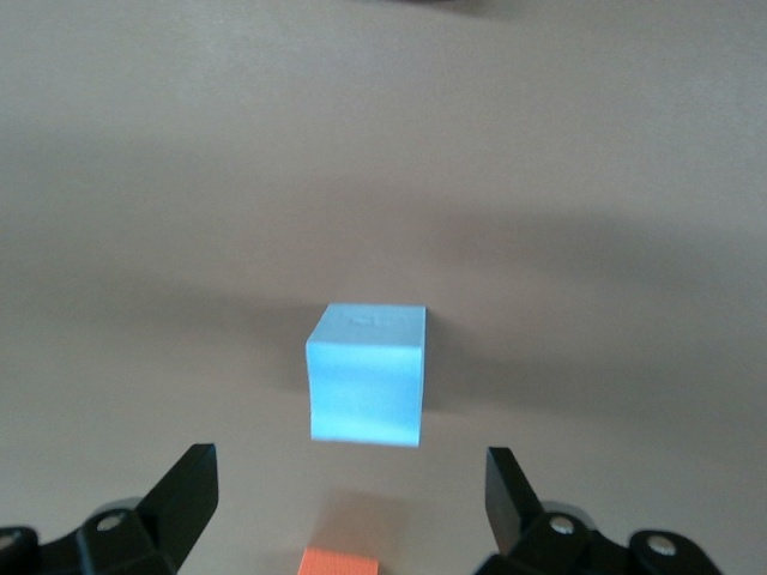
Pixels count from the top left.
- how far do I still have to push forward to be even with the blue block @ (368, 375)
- 82 mm.
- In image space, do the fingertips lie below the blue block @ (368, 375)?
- Yes.
